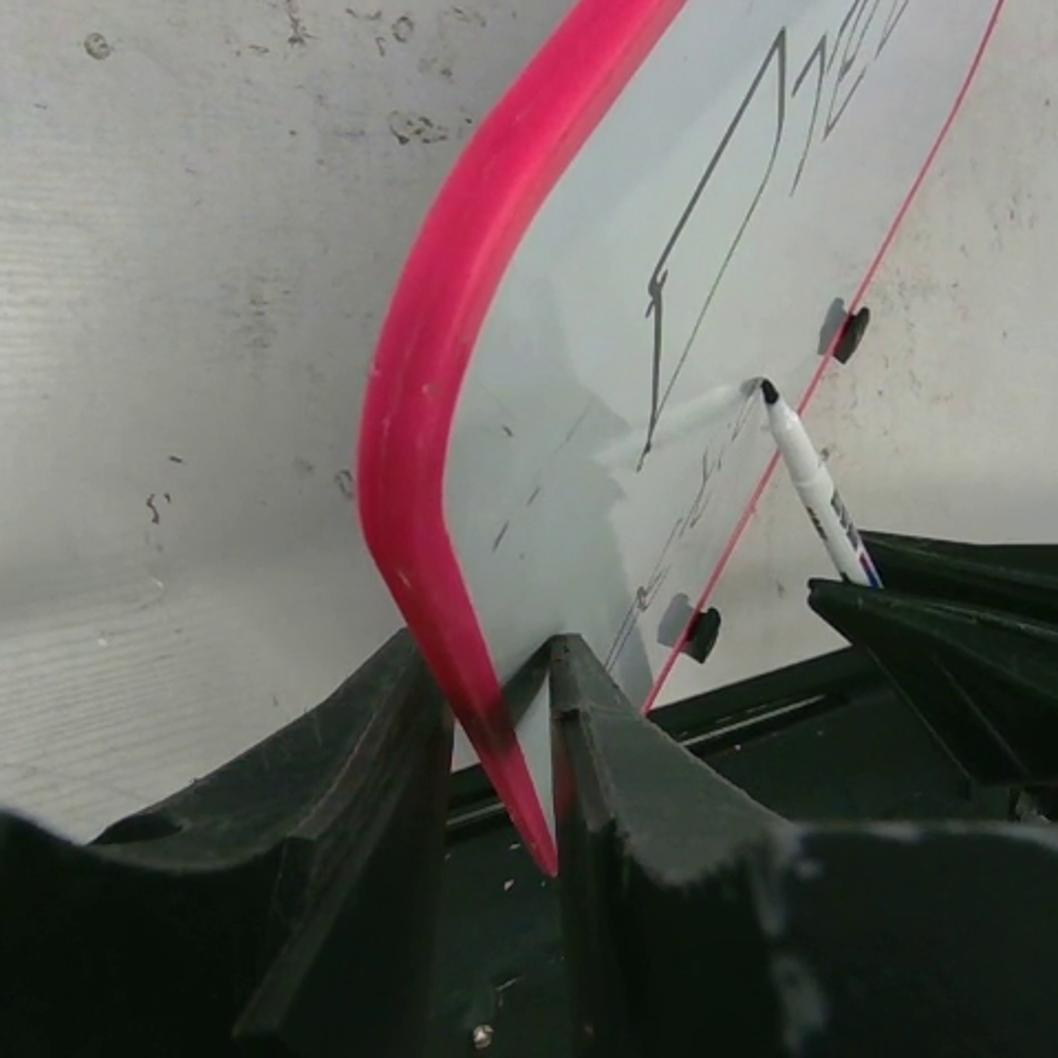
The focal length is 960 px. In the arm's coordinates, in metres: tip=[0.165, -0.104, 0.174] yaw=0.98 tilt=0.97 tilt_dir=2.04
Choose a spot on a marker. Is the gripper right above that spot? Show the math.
Marker: pixel (838, 545)
Where the gripper would land: (185, 556)
Error right in the image: about 0.155 m
Error up in the image: about 0.005 m
Image right, in the arm's axes = (cos(yaw), sin(yaw)) = (cos(0.98), sin(0.98)) = (0.557, 0.830)
Image up, in the arm's axes = (-sin(yaw), cos(yaw)) = (-0.830, 0.557)
Move = error right * image right + error up * image up = 0.155 * (0.557, 0.830) + 0.005 * (-0.830, 0.557) = (0.082, 0.131) m
Goal = tip + move = (0.165, -0.104) + (0.082, 0.131) = (0.247, 0.027) m
Distance to move = sqrt(0.082^2 + 0.131^2) = 0.155 m
Lined up (within 0.02 m)? 0.155 >= 0.02, so no
